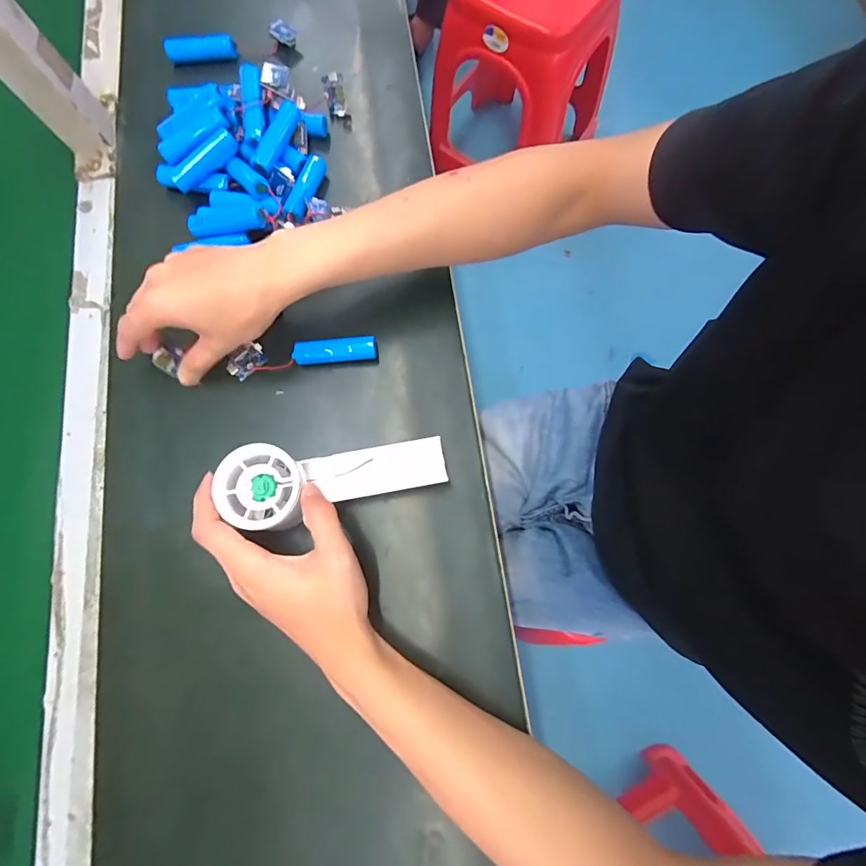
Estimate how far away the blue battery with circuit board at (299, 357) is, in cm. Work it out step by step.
Opposite edges: (226, 365), (376, 343)
Real size ≈ 12.7 cm
Size in the image = √((376 - 226)² + (365 - 343)²) = 152 px
Focal length ≈ 440 px
Depth = focal length · real size / size in the image = 440 · 12.7 / 152 = 36.8 cm
